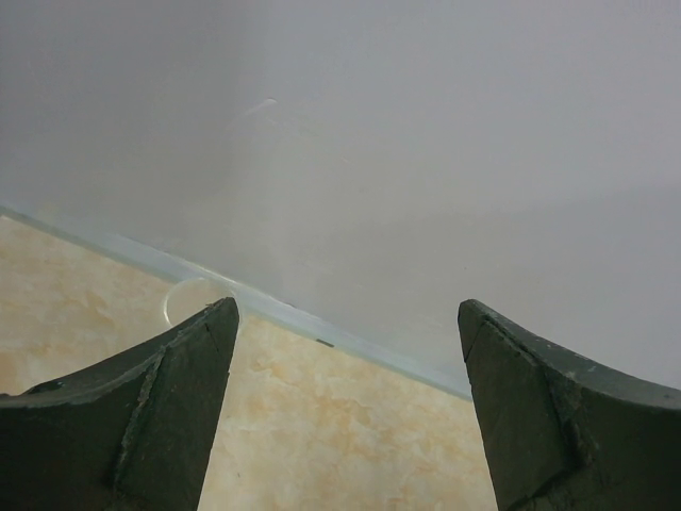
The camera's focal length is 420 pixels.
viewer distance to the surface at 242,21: 13.3 in
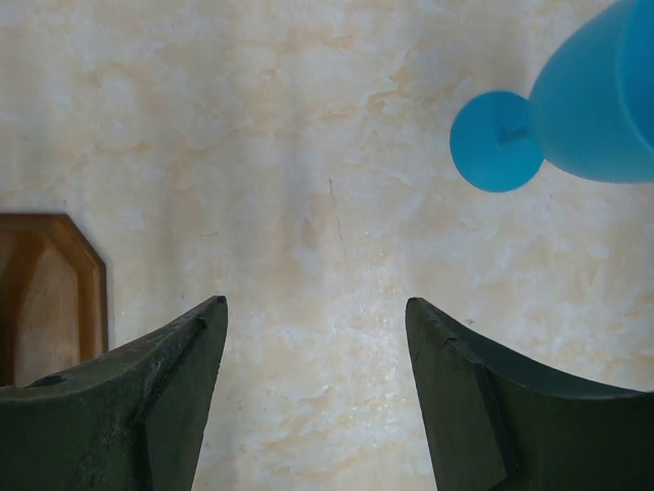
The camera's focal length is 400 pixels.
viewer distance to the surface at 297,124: 11.4 in
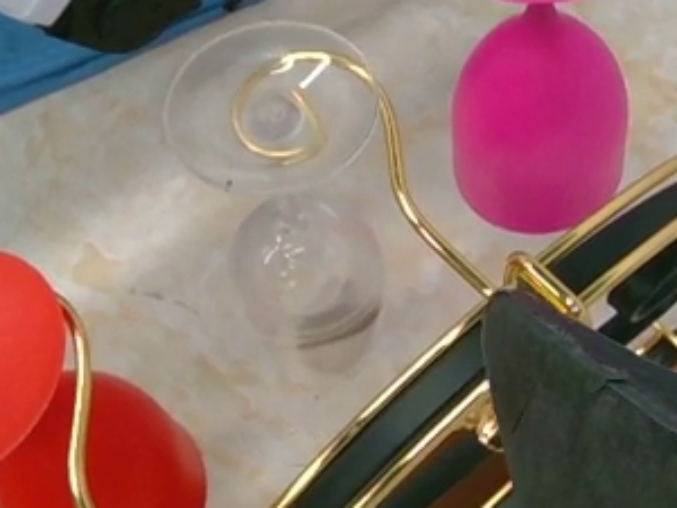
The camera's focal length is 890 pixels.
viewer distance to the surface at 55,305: 10.2 in
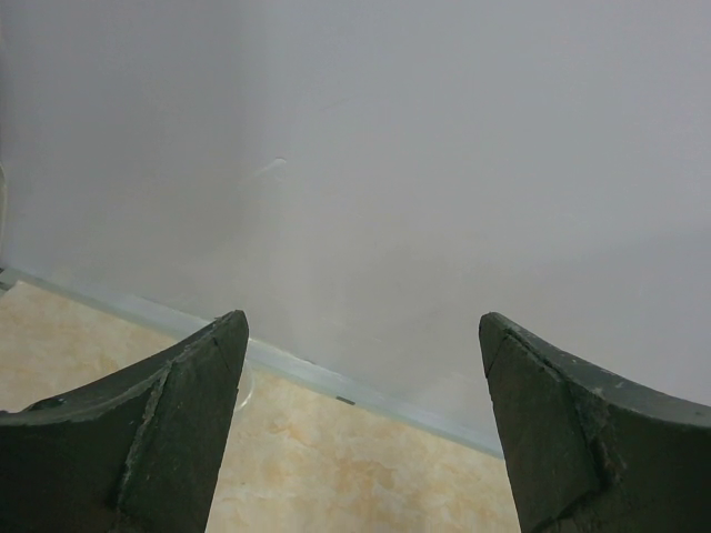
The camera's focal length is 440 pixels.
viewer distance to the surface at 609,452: 2.8 in
